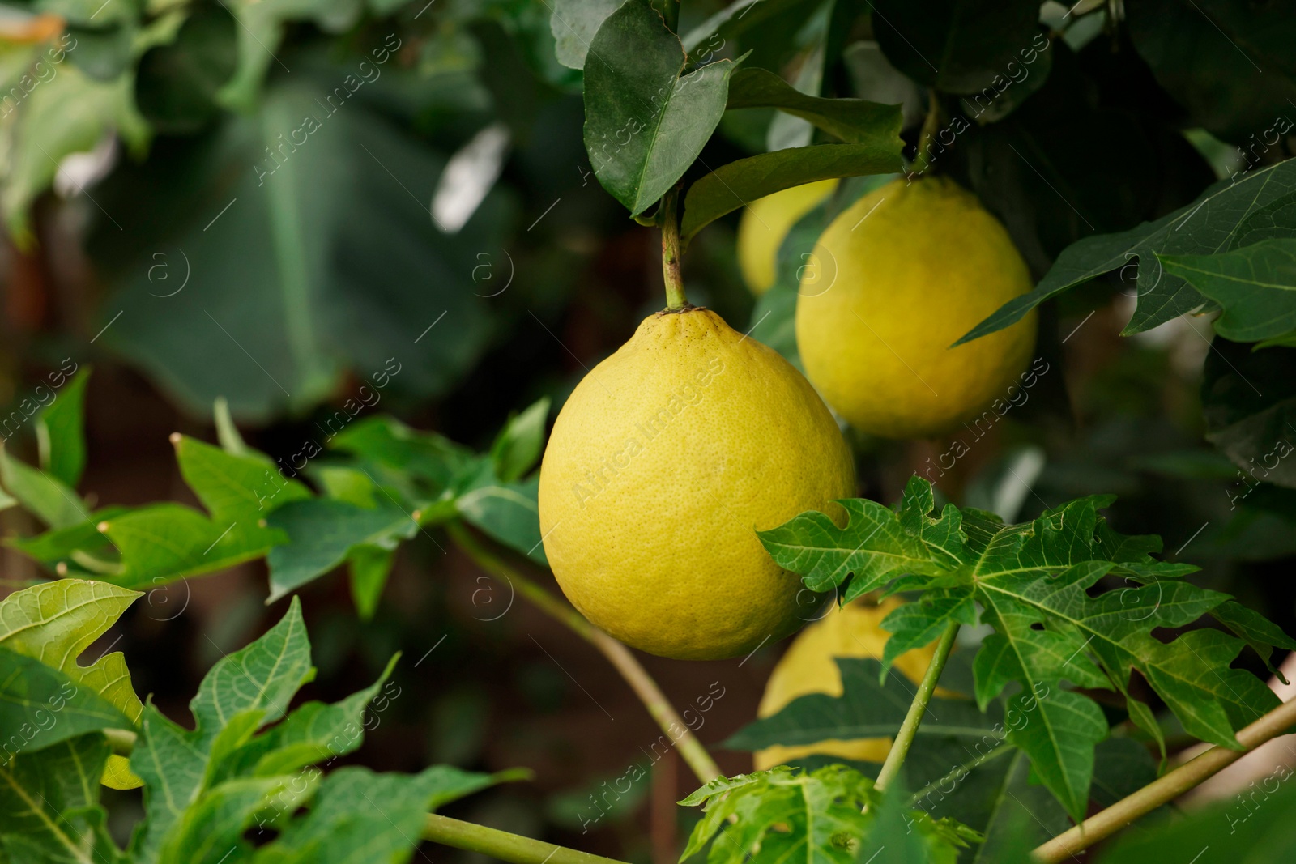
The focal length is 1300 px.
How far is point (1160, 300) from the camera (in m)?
0.420
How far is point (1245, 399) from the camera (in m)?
0.473
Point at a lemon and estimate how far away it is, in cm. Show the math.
Location: (687, 488)
Opposite edges: (661, 654), (713, 312)
Size in pixels = √((713 − 661)² + (654 − 312)²) = 346 px
Real size ≈ 11.3 cm
Distance = focal length × real size / size in pixels = 1300 × 11.3 / 346 = 42.5 cm
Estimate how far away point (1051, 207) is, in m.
0.560
